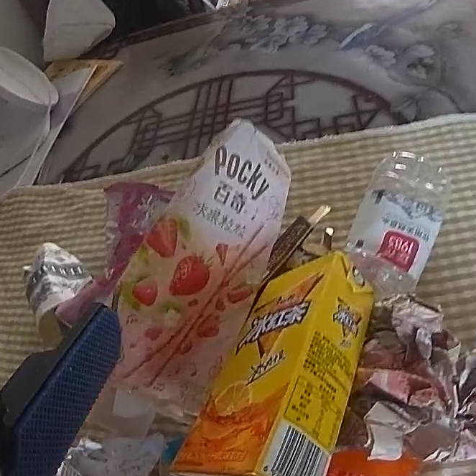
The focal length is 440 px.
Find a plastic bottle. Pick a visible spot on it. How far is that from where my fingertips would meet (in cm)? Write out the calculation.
Where the fingertips would meet: pixel (303, 308), depth ≈ 12.9 cm
Plastic bottle: pixel (397, 222), depth ≈ 27.5 cm
Forward = object depth - fingertip depth = 27.5 - 12.9 = 14.6 cm
Right of the fingertips ≈ 6.1 cm
Down from the fingertips ≈ -1.4 cm
Total distance = √(forward² + right² + down²) = √(14.6² + 6.1² + (-1.4)²) = 15.9 cm
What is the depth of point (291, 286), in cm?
22.3
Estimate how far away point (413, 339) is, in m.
0.203
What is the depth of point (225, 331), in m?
0.222
